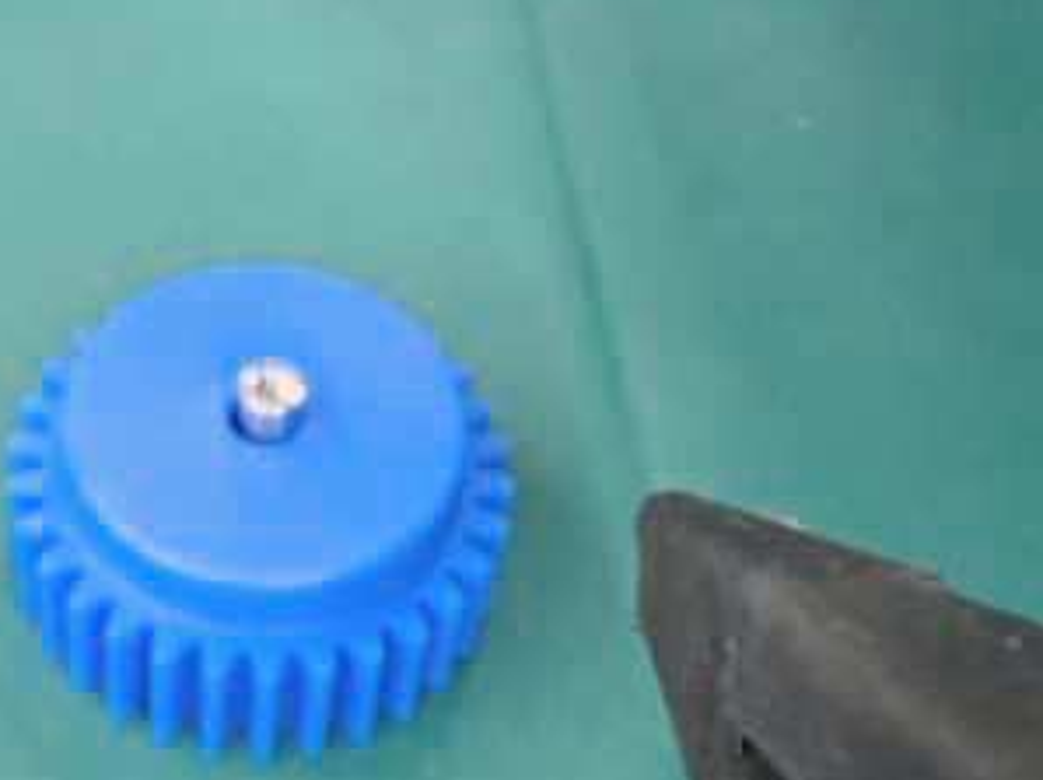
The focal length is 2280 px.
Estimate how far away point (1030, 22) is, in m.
0.525
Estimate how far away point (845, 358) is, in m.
0.463
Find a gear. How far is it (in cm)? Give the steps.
Position in the image: (260, 484)
Edge pixels: (12, 510), (509, 510)
Size in the image = 509 - 12 = 497 px
True size: about 8.9 cm
Depth = focal length * true size / size in the image = 2280 * 8.9 / 497 = 40.8 cm
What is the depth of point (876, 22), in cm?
52.4
